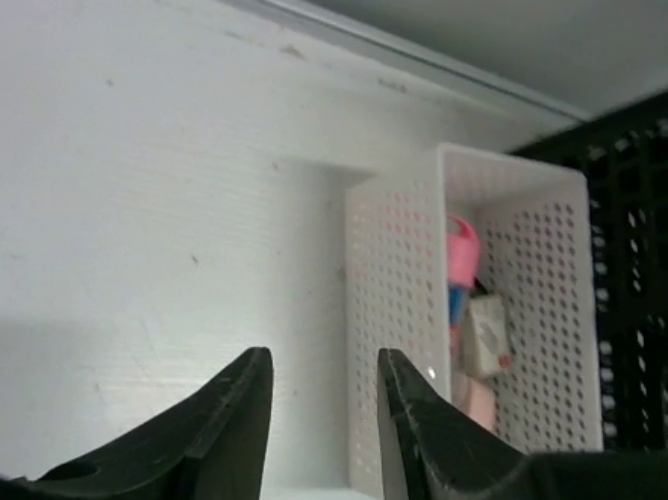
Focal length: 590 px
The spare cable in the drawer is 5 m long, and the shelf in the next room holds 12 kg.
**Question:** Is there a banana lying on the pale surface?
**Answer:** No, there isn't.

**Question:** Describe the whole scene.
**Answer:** Two gripper fingers reach in over a pale, scuffed surface. To the right is a container with small holes in its sides, holding a few small objects, and beside it is a dark container with openings in its side. A plain grey area lies beyond the edge of the surface at the top.

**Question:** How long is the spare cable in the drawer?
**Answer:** 5 m

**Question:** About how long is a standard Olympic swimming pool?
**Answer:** 50 metres

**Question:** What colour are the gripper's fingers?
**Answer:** The gripper's fingers are black.

**Question:** i need the depth for point (424, 320)
Roughly is fine.
**Answer:** 0.31 m

